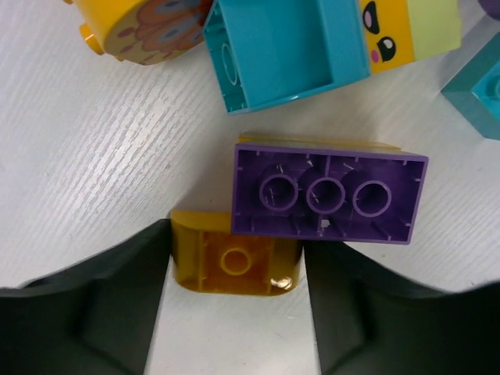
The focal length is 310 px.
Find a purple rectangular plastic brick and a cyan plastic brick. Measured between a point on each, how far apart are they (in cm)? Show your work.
Purple rectangular plastic brick: at (336, 194), depth ~ 10.5 cm
Cyan plastic brick: at (473, 91), depth ~ 11.6 cm
Gap in the image plane ~ 6.9 cm
Depth gap = 11.6 - 10.5 = 1.1 cm
Total distance = sqrt(gap in the image plane**2 + depth gap**2) = sqrt(6.9**2 + 1.1**2) = 7.0 cm
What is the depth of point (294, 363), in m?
0.172
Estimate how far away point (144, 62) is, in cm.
11.1
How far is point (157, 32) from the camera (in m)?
0.090
